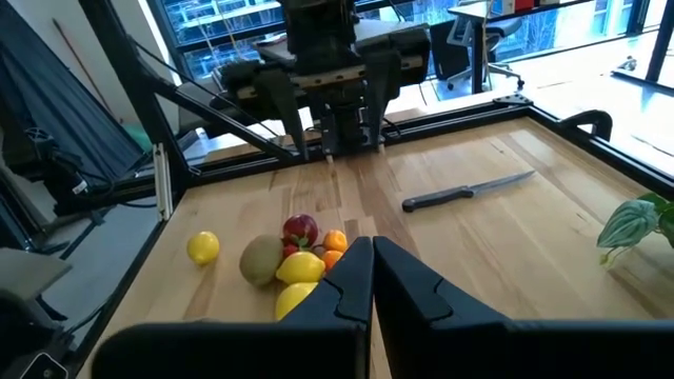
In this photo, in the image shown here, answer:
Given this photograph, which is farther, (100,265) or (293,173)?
(100,265)

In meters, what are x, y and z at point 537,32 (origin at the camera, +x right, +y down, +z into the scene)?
(1.870, -1.510, 3.256)

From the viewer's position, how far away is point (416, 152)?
65.4 cm

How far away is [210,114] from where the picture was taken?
640 millimetres

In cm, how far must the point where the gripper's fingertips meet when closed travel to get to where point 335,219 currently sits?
41.2

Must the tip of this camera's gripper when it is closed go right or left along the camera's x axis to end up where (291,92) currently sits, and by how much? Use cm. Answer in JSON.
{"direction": "left", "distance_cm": 5.4}

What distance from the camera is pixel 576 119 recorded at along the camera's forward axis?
0.580m

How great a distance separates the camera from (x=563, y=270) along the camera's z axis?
1.197 ft

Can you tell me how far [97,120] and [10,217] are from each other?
92.3cm

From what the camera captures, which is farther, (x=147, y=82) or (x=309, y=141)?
(x=309, y=141)

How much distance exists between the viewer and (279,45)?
117.4 cm

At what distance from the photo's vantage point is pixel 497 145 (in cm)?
61.5

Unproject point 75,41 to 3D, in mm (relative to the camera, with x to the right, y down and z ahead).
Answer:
(-2266, -1243, 2850)

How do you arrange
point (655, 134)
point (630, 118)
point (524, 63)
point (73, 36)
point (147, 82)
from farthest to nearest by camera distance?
1. point (524, 63)
2. point (73, 36)
3. point (630, 118)
4. point (655, 134)
5. point (147, 82)

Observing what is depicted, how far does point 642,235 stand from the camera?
0.975 feet

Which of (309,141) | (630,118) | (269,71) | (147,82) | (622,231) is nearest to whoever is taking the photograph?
(269,71)

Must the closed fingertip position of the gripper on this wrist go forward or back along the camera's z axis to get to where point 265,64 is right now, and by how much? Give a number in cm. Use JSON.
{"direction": "forward", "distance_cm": 18.2}

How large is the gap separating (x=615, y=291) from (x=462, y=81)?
3192mm

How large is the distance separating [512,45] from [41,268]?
379.4 centimetres

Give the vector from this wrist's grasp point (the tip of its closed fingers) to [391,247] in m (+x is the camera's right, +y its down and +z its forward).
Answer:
(0.003, -0.002, -0.014)

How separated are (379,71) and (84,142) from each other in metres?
3.005

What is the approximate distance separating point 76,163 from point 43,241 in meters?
2.279

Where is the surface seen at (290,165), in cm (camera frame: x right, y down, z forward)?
(-10.9, -4.7, 70.2)

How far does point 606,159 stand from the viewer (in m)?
0.510

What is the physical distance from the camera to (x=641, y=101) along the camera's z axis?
237.0 centimetres

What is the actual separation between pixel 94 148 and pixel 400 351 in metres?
3.210
